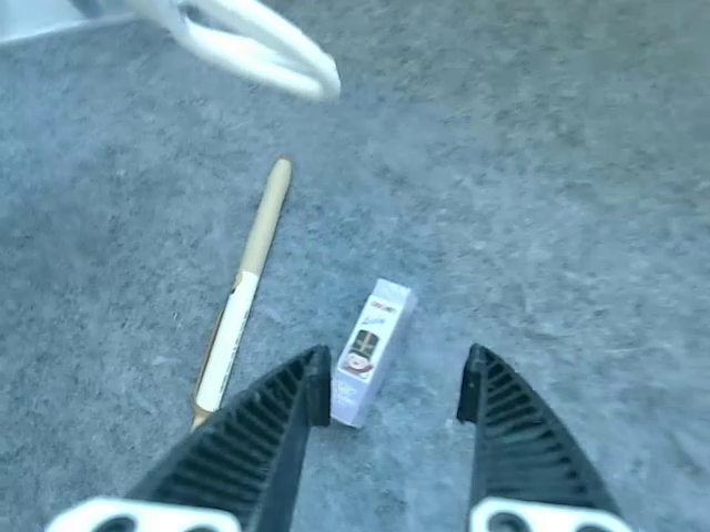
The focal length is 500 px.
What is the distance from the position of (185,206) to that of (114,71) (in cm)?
13.2

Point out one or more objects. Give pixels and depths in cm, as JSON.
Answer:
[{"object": "small box", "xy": [372, 349], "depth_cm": 20.3}]

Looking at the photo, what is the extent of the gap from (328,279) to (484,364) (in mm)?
128

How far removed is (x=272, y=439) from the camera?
0.318 feet

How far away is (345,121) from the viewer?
270 mm

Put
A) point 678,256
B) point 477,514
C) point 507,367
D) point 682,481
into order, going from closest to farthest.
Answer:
point 477,514 < point 507,367 < point 682,481 < point 678,256

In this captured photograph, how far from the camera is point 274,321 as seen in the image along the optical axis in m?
0.236

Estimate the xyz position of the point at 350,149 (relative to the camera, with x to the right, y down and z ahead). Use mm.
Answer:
(-9, -62, 262)

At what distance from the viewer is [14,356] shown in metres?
0.267

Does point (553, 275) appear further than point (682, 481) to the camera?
Yes

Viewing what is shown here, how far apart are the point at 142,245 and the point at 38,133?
0.134m

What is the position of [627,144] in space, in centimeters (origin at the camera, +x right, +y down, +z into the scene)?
(11.6, -5.5, 22.5)

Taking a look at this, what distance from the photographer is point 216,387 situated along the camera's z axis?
0.224 metres

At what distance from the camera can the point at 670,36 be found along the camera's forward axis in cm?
24.0

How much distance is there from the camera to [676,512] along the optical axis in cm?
17.0

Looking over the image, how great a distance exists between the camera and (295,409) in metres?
0.107

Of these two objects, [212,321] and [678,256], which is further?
[212,321]

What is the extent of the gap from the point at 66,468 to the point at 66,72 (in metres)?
0.264
